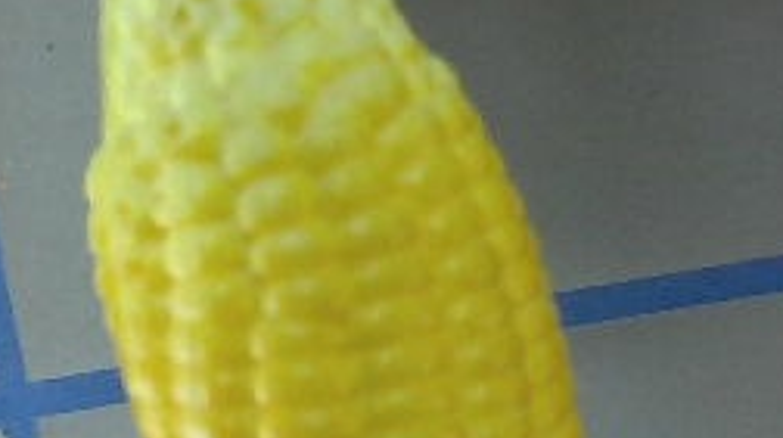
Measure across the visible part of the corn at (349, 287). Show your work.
Actual size: about 4.2 cm
Endpoints: (118, 356), (532, 234)
Size in the image = sqrt((532 - 118)^2 + (356 - 234)^2) = 432 px
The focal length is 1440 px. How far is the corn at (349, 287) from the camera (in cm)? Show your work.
Distance from the camera = focal length * actual size / size in the image = 1440 * 4.2 / 432 = 14.0 cm
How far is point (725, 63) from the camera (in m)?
0.36
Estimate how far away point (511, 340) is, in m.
0.14
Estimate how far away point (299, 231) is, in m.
0.13
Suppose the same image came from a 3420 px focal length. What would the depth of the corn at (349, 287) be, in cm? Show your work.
Distance from the camera = focal length * actual size / size in the image = 3420 * 4.2 / 432 = 33.2 cm
